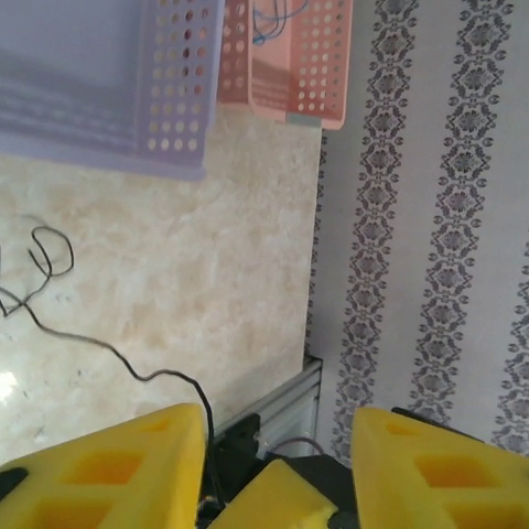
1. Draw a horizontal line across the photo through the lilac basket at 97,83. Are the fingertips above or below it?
Below.
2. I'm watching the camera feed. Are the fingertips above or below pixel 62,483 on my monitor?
Above.
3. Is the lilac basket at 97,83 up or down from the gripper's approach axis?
Up.
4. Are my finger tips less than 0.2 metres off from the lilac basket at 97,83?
No.
